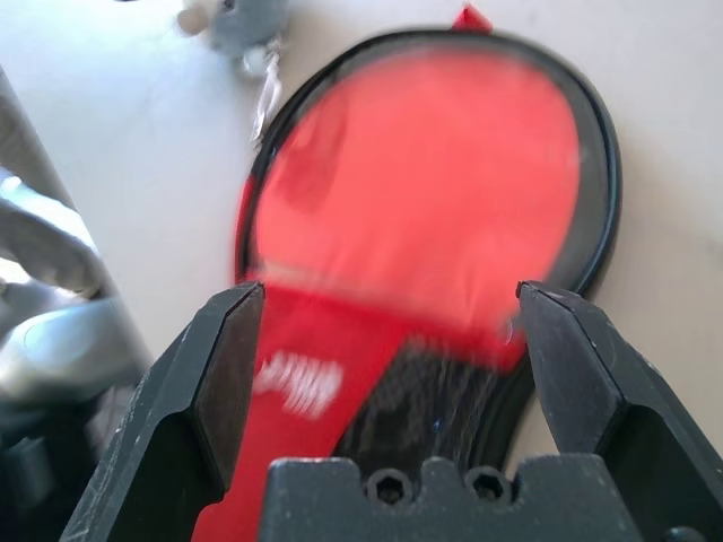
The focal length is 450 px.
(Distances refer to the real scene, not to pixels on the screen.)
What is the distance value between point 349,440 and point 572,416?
0.092 meters

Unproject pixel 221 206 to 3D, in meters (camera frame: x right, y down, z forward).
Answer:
(-0.074, -0.036, 0.247)

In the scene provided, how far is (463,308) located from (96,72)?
0.342 m

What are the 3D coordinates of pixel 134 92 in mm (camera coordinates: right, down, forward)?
(-159, -129, 317)

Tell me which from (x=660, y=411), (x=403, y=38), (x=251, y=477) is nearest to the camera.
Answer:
(x=660, y=411)

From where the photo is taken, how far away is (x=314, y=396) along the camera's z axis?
17.3 cm

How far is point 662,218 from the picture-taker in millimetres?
177

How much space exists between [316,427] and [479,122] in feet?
0.509

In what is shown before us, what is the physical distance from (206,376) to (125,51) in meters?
0.358

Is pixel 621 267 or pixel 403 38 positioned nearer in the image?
pixel 621 267

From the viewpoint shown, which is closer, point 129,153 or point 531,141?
point 531,141

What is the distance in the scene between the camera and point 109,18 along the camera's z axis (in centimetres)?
37.2

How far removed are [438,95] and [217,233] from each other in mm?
136

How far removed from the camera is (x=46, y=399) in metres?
0.341

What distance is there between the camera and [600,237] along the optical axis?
6.64 inches

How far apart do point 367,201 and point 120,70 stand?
0.252 m

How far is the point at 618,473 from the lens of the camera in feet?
0.266

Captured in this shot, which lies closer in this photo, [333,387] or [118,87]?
[333,387]

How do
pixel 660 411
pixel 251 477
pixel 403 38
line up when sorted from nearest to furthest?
pixel 660 411, pixel 251 477, pixel 403 38

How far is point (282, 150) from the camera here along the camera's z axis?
0.240 meters

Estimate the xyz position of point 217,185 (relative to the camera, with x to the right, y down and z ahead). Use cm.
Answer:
(-7.9, -4.9, 25.5)

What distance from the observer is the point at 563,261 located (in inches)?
6.66

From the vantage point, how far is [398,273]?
0.616ft
